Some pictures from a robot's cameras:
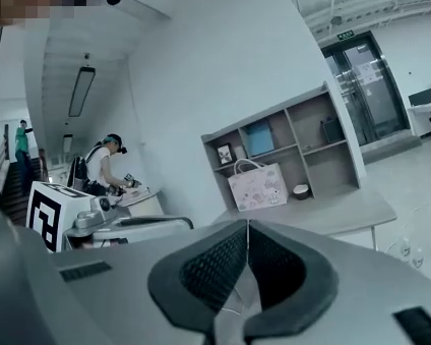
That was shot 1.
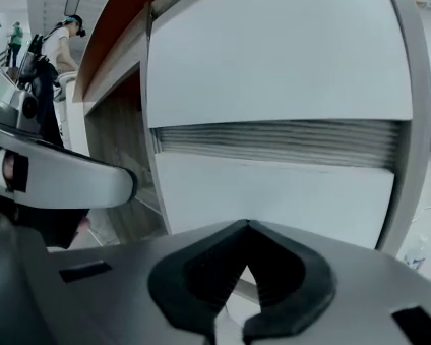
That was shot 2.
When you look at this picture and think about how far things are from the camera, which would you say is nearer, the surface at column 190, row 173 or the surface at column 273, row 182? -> the surface at column 273, row 182
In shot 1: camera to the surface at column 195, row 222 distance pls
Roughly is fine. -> 1.57 m
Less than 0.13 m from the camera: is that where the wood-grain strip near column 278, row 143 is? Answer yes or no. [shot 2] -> yes
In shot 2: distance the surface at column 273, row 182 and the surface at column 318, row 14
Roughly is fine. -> 0.10 m
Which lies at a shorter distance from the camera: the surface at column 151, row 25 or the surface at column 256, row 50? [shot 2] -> the surface at column 256, row 50
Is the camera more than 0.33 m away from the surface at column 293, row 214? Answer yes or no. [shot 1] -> yes
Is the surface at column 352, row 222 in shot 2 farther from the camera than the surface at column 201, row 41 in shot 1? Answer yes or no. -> no
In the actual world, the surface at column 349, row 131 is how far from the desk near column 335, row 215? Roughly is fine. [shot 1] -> 0.48 m
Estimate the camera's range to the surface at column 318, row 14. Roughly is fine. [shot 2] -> 0.04 m
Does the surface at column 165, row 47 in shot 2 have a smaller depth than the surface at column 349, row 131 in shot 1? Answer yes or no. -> yes
